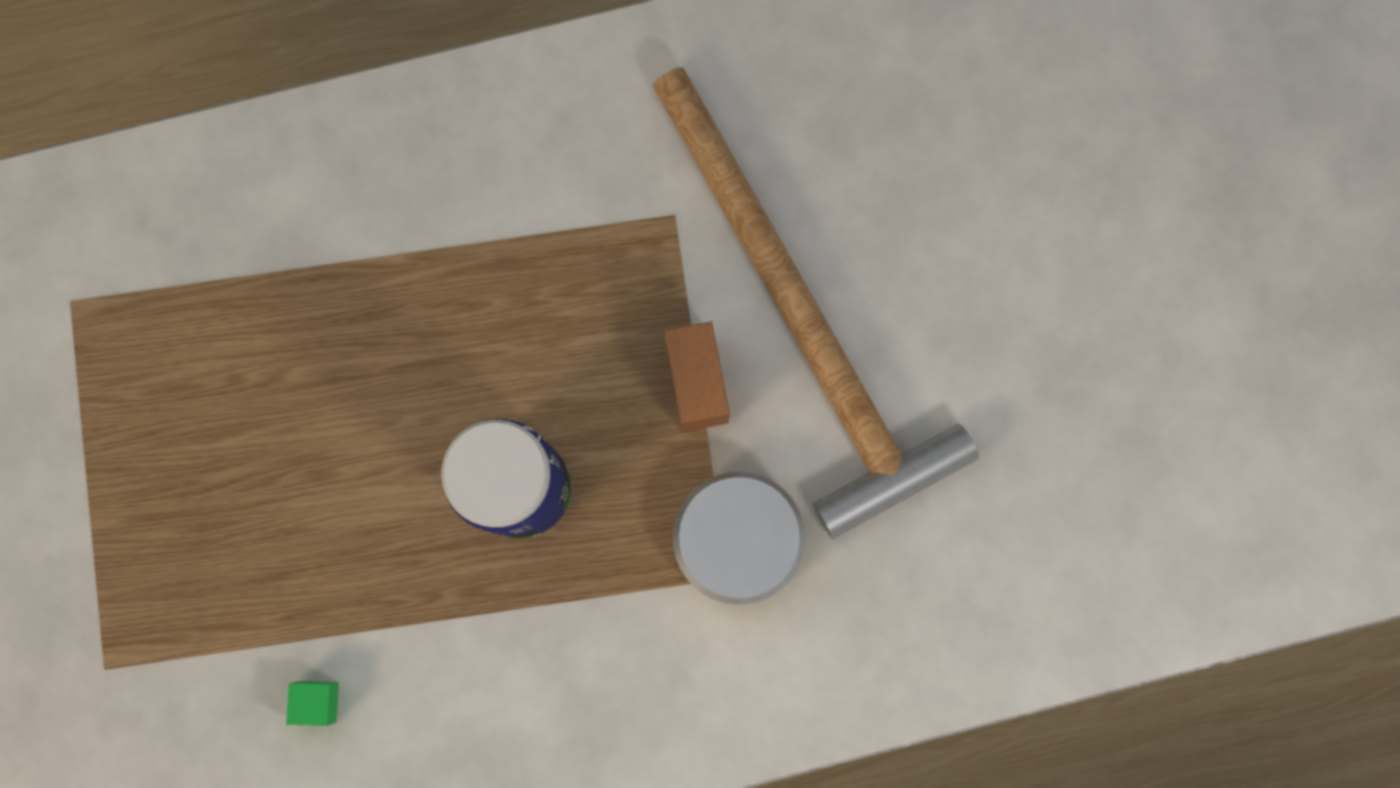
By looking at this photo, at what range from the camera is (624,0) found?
1.963 meters

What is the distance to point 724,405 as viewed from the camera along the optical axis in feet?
3.121

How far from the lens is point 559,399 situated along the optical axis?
3.317 ft

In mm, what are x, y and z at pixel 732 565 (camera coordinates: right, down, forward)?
(21, 109, 962)

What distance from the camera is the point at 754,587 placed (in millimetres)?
960

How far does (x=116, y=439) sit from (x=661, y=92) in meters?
0.432

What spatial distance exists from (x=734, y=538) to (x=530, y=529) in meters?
0.132

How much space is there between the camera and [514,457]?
0.873 m

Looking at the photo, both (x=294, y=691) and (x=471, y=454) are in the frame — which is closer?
(x=471, y=454)

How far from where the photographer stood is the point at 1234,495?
3.290 ft

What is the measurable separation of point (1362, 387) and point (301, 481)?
2.335 feet

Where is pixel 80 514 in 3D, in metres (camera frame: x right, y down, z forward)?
(-0.411, 0.080, 1.002)

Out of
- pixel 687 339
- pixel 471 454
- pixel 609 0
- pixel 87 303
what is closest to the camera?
pixel 471 454

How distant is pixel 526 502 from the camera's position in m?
0.870

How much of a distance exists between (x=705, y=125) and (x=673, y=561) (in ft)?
0.956

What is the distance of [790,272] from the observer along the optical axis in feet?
3.275

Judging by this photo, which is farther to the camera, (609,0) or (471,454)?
(609,0)
